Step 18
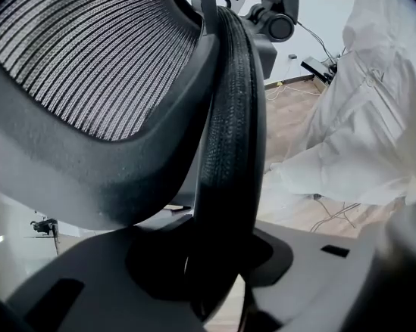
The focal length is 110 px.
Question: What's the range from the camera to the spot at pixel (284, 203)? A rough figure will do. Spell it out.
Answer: Thirty-one inches

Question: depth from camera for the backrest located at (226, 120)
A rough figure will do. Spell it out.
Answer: Three inches

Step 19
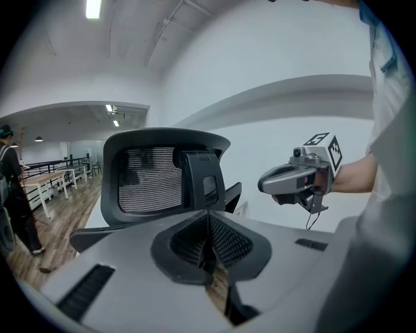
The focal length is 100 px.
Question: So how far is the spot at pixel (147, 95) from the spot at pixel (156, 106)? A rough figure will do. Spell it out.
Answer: Twelve inches

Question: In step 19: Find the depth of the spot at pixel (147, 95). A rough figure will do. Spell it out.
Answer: Fifty-eight inches

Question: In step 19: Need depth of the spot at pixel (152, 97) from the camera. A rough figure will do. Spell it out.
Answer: Sixty inches

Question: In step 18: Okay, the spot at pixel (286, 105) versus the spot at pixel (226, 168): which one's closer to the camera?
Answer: The spot at pixel (226, 168)

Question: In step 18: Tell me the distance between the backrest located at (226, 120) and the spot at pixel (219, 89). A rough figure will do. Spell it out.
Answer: One inch

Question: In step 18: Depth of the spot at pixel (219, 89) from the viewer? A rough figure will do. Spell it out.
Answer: Three inches

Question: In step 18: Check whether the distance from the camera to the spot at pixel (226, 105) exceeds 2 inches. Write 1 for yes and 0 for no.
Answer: 1

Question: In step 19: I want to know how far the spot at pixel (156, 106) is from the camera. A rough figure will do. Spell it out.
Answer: Sixty-three inches

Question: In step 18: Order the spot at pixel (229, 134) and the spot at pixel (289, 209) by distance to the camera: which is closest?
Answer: The spot at pixel (229, 134)

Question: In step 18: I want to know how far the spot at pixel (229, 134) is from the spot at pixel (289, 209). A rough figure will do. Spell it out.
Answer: Thirty-nine inches

